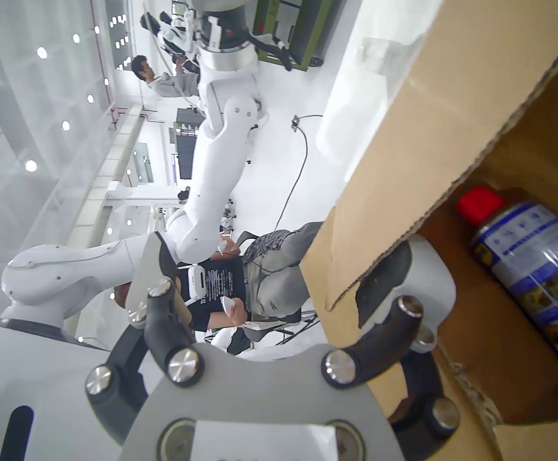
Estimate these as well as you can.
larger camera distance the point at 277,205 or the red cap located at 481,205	the point at 277,205
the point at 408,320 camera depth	6.3 cm
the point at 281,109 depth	223.0 cm
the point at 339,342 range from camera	21.0 cm
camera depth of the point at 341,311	21.2 cm
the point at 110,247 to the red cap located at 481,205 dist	58.0 cm
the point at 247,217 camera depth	350.1 cm
